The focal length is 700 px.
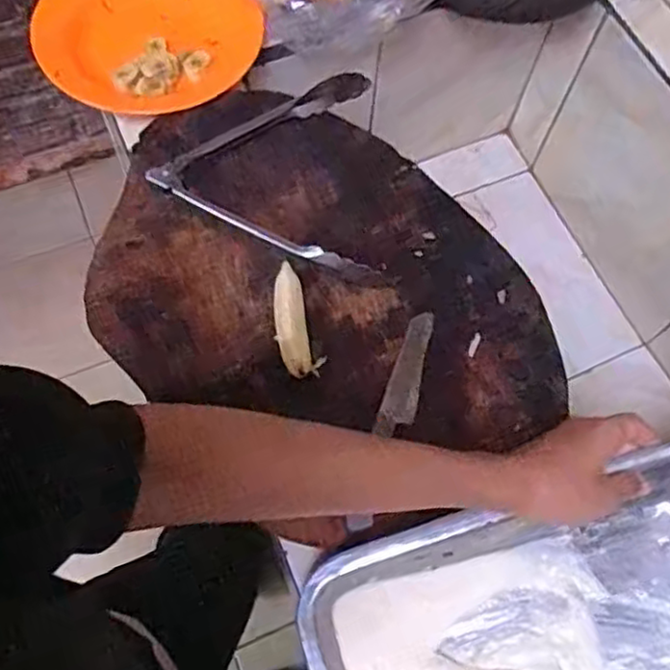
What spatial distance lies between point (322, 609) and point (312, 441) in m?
0.15

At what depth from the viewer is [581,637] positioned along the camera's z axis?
46.1cm

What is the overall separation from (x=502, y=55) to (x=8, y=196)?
3.544ft

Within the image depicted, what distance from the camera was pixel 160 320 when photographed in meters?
0.54

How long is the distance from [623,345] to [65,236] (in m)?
1.09

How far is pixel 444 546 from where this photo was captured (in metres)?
0.47

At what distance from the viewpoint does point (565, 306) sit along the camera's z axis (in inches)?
36.38

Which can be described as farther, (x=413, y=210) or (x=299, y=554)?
(x=413, y=210)

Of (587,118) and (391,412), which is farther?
(587,118)

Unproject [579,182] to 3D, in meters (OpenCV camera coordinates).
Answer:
(0.320, -0.200, 0.914)

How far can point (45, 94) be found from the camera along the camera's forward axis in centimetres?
131.8

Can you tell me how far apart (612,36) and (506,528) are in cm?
59.1

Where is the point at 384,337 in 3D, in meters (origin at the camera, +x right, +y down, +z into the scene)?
(0.039, 0.002, 0.551)

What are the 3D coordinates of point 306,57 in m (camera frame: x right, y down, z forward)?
(-0.028, -0.278, 0.697)

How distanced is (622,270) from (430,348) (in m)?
0.47

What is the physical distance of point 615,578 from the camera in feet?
1.56

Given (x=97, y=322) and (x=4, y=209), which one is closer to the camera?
(x=97, y=322)

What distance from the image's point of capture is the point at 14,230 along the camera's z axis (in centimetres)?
143.0

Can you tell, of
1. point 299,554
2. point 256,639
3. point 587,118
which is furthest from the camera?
point 256,639

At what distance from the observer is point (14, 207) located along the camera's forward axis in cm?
145.6

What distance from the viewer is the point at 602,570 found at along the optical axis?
18.79 inches

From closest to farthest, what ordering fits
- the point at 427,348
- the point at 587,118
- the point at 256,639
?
1. the point at 427,348
2. the point at 587,118
3. the point at 256,639

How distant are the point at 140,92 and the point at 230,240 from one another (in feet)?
0.61
